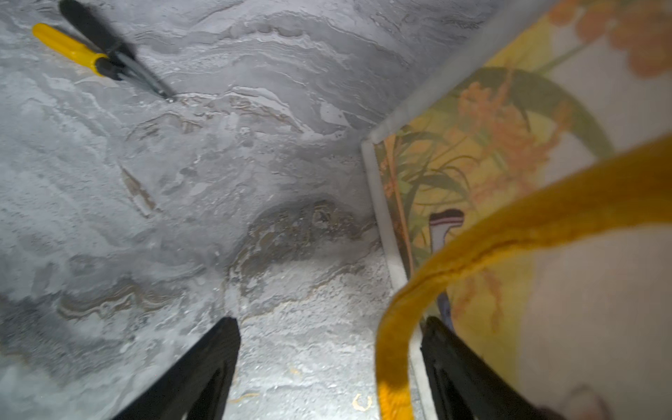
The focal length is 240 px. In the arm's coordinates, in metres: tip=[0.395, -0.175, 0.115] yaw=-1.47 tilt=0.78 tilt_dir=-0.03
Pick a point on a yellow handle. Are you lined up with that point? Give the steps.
Yellow handle: pixel (59, 40)
Where the gripper would land if lowered straight down: (315, 305)
Gap right in the picture ≈ -0.235 m
Gap up in the picture ≈ 0.212 m
Picture right, in the arm's axes = (cos(yaw), sin(yaw)) = (cos(-1.47), sin(-1.47)) = (0.101, -0.995)
Picture up, in the arm's axes = (-sin(yaw), cos(yaw)) = (0.995, 0.101)
Move = gap right * picture right + gap up * picture up = -0.235 * (0.101, -0.995) + 0.212 * (0.995, 0.101) = (0.187, 0.255) m
Goal = tip + move = (0.395, -0.175) + (0.187, 0.255) = (0.582, 0.080) m
Distance to move = sqrt(0.187^2 + 0.255^2) = 0.316 m
Lined up (within 0.02 m)? 0.316 >= 0.02, so no
